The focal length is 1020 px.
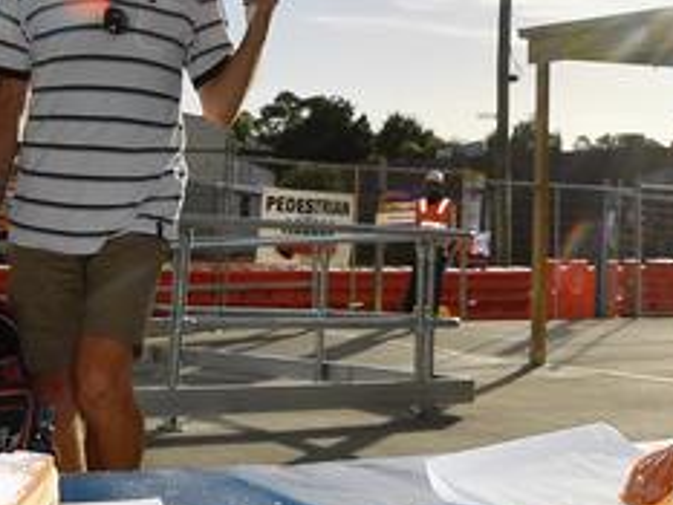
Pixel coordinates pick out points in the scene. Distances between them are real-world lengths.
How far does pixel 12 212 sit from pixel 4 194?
0.57 feet

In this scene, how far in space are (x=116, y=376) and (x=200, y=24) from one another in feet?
3.47

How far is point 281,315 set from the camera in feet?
22.5

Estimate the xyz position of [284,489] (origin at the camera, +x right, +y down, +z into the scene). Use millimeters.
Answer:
(-90, 409, 1797)

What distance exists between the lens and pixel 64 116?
2838 millimetres

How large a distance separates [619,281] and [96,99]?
1601 cm

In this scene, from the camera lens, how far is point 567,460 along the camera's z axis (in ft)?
6.52

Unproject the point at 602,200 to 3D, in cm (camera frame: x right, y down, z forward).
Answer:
(462, -91, 1761)

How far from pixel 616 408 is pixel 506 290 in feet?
31.1

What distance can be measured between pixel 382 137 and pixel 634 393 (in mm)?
52402

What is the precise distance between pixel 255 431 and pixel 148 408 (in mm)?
701

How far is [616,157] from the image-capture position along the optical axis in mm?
50566

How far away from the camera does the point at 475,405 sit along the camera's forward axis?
24.6 ft

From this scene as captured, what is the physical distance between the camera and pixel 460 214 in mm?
18591

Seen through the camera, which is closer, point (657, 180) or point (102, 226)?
point (102, 226)

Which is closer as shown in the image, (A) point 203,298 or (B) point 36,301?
(B) point 36,301

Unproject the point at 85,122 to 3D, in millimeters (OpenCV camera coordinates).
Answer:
(-698, -363, 2836)

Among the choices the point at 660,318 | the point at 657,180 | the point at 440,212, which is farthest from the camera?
the point at 657,180

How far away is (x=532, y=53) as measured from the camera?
1069 cm

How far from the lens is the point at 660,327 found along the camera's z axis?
49.0 ft

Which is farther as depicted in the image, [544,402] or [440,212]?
[440,212]

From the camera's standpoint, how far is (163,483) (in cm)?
179

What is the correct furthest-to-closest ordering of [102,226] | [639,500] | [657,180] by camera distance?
[657,180]
[102,226]
[639,500]
